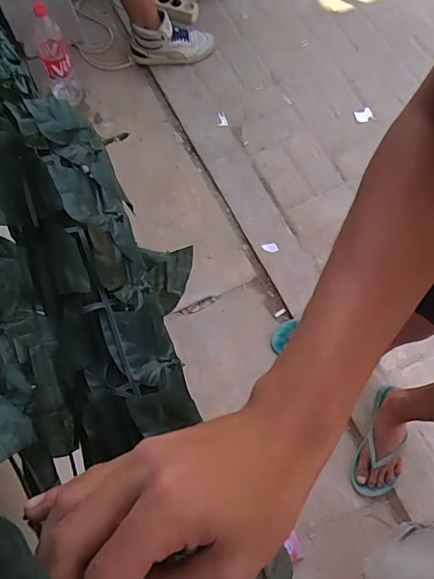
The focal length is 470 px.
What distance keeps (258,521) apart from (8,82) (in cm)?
52.3

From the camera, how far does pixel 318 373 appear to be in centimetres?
24.8

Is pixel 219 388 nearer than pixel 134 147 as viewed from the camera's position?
Yes

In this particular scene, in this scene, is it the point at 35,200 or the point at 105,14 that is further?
the point at 105,14

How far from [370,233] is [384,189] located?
0.113ft

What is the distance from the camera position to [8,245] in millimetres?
331

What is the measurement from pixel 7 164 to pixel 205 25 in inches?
56.38

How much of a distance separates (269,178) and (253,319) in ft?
1.413

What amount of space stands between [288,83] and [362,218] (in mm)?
1342

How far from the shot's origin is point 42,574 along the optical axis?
0.665 ft

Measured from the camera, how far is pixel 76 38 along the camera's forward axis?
155.5 cm

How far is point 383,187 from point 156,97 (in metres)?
1.287

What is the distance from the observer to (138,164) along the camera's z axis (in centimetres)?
139.7

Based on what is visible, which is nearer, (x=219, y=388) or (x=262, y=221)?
(x=219, y=388)

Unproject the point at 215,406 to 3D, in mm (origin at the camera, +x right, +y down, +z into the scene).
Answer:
(-2, 291, 1173)

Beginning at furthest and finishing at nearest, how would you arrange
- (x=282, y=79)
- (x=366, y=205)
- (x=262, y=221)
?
(x=282, y=79)
(x=262, y=221)
(x=366, y=205)

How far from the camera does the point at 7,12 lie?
1.259 meters

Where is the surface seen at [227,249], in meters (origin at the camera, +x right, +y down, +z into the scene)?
(0.029, -0.112, 1.294)

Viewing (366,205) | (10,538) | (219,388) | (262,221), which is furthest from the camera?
(262,221)

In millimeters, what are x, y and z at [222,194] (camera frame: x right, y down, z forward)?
(17, -274, 1348)

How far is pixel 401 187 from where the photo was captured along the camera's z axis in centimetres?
30.5

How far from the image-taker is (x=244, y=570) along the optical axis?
203mm

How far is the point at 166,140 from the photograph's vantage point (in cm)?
141.4
